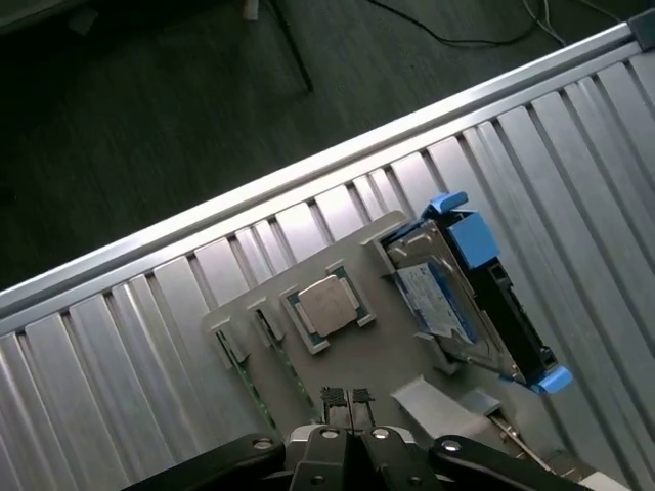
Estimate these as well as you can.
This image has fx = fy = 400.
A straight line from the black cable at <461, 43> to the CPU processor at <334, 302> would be 51.8 in long.
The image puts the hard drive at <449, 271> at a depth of 9.1 in.
